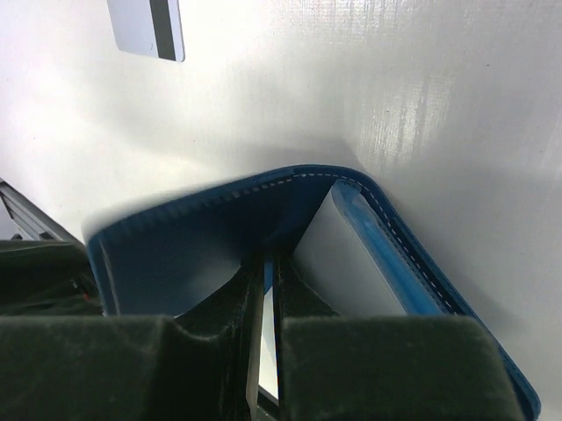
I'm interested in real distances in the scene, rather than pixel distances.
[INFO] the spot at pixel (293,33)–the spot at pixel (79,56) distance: 6.4 in
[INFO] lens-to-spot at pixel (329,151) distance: 4.7 in
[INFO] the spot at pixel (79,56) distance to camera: 8.0 in
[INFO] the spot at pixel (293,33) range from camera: 4.3 in
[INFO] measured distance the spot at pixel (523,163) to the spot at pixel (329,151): 2.2 in
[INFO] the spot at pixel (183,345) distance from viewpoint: 1.6 in
